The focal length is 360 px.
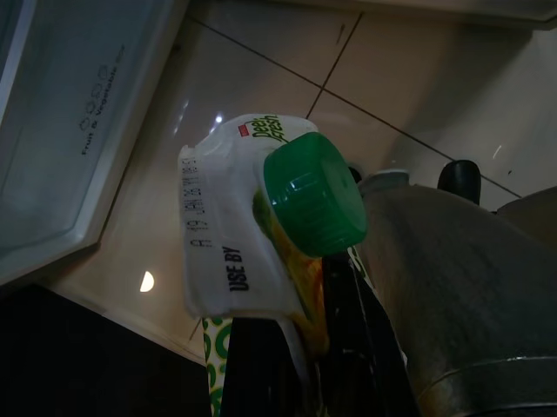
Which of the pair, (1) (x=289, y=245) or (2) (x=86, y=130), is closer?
(1) (x=289, y=245)

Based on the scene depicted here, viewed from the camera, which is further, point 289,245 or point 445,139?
point 445,139

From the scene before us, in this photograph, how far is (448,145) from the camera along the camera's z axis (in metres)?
0.628

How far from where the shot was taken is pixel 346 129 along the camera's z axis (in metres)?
0.620

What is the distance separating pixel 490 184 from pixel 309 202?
2.279 ft

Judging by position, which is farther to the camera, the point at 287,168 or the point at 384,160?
the point at 384,160

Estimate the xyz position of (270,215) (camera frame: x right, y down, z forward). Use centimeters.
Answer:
(-0.2, 0.1, 6.9)

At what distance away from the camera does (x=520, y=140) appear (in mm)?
622

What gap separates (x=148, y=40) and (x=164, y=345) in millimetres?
589

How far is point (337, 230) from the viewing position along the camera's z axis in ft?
0.216

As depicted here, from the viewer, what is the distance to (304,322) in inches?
2.58

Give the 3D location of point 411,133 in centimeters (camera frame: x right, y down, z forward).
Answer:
(22.9, -13.1, 62.4)

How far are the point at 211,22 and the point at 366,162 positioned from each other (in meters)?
0.367

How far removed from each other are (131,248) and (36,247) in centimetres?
16.8

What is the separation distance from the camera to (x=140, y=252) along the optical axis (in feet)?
2.354

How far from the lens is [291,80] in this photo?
24.51 inches

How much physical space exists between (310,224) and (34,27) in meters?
0.436

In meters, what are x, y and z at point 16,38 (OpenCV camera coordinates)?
(-0.261, -0.167, 0.349)

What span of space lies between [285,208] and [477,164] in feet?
2.218

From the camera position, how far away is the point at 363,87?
2.015 ft

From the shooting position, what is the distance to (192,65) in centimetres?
63.0
